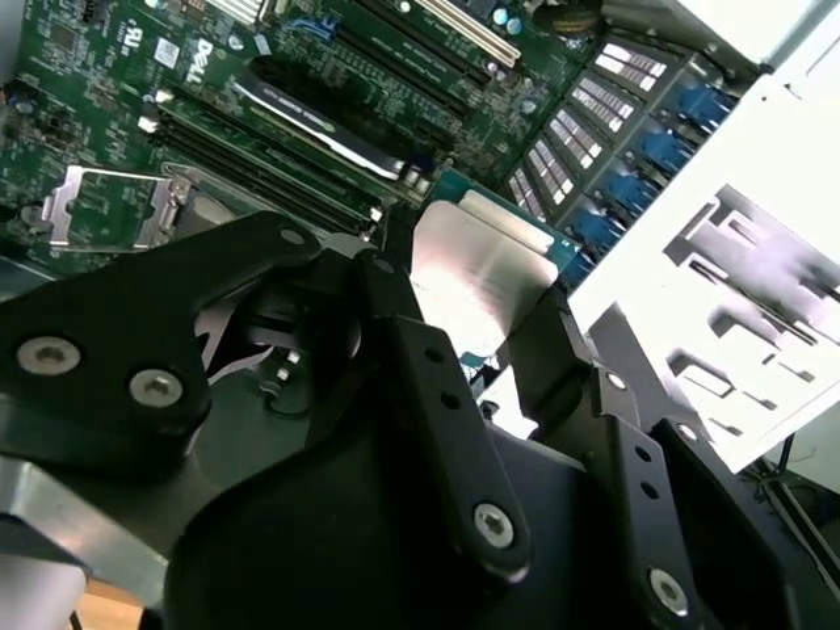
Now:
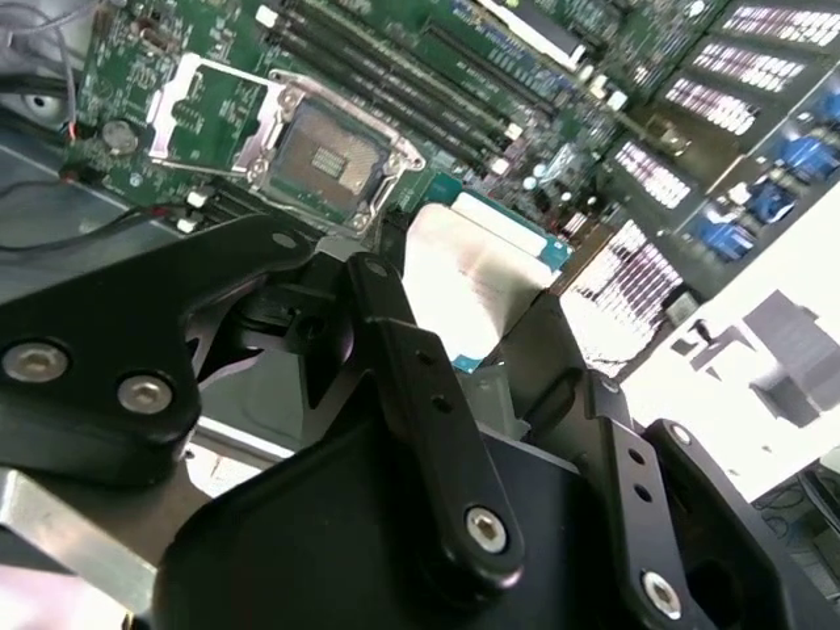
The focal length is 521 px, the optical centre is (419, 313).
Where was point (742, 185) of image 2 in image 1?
hidden
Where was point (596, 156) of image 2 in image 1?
hidden
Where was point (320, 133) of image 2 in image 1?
[211, 213]
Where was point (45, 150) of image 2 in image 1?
out of view
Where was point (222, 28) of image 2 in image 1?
[116, 129]
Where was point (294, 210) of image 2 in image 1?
hidden
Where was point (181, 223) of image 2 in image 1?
hidden
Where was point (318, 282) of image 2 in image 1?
on the gripper
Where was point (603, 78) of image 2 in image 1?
[423, 182]
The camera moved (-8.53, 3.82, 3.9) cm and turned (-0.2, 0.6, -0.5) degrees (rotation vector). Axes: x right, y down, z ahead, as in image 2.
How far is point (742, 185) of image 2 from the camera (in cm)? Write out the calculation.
Match in image 1: hidden, so can't triangulate
Depth: about 21.4 cm
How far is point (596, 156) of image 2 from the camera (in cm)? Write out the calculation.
Match in image 1: hidden, so can't triangulate
Depth: about 32.1 cm
